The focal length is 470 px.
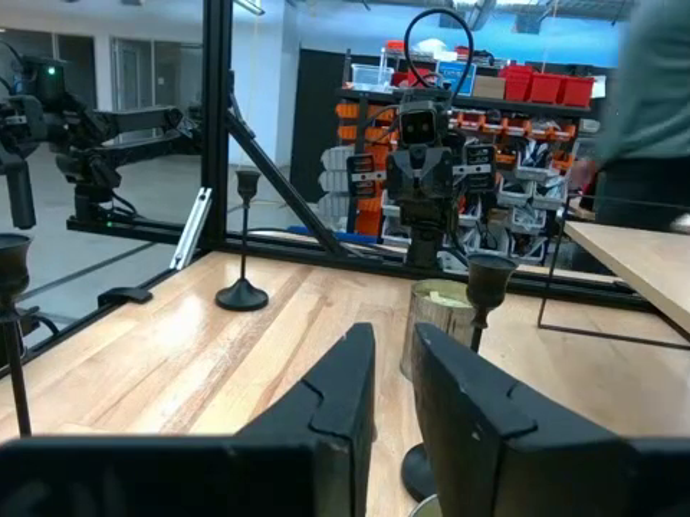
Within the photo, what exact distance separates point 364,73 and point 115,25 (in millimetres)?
2734

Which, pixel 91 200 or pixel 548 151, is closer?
pixel 91 200

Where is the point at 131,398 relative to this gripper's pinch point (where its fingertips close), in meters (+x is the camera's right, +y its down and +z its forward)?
(-0.193, 0.101, 0.285)

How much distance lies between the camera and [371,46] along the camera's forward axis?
4.220 metres

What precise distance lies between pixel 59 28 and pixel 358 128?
3207 millimetres

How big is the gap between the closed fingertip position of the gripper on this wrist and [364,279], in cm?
63.7

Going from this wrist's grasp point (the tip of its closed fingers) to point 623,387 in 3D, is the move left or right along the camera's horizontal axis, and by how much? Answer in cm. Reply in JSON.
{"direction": "right", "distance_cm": 28.8}

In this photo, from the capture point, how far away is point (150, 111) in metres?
0.843

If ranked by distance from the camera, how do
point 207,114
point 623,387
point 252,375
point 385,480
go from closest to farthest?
point 385,480 < point 252,375 < point 623,387 < point 207,114

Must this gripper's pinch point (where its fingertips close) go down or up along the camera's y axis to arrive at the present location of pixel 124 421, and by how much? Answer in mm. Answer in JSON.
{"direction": "down", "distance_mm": 111}

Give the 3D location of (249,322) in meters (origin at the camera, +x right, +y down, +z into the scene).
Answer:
(-0.114, 0.076, 0.554)

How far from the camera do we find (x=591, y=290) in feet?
2.410

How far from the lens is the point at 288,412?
64 millimetres

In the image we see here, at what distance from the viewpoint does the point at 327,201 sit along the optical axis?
2.896 m

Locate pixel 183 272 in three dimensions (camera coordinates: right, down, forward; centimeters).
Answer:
(-24.3, 2.0, 69.4)

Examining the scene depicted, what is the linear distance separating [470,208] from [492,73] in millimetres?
655

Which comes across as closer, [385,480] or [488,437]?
[488,437]

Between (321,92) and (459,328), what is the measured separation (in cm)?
393.0

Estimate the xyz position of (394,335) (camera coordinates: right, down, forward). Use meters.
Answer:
(0.060, 0.093, 0.563)

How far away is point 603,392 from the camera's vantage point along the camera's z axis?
47.7cm

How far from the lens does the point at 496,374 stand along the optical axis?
0.252 feet

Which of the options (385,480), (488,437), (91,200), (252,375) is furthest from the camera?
(91,200)

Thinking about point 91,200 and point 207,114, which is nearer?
point 207,114

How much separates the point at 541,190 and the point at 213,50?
187.2cm

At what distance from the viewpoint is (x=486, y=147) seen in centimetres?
57.0

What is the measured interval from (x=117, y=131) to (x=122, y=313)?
0.408 meters

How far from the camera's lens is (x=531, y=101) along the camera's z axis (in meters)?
2.162
